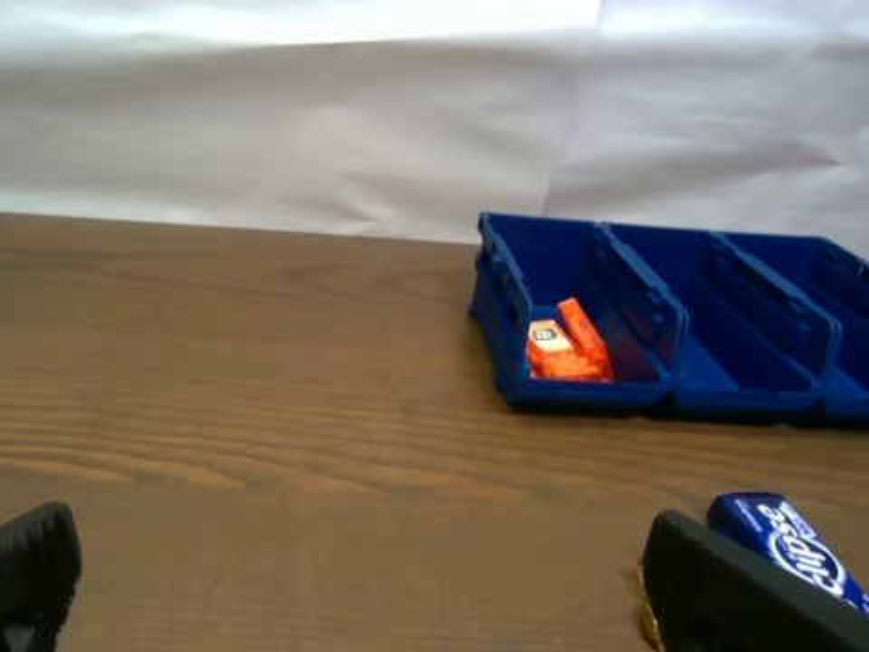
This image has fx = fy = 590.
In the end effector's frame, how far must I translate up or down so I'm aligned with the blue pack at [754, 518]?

146 millimetres down

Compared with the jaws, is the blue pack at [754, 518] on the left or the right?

Right

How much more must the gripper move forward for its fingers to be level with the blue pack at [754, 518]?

164 millimetres

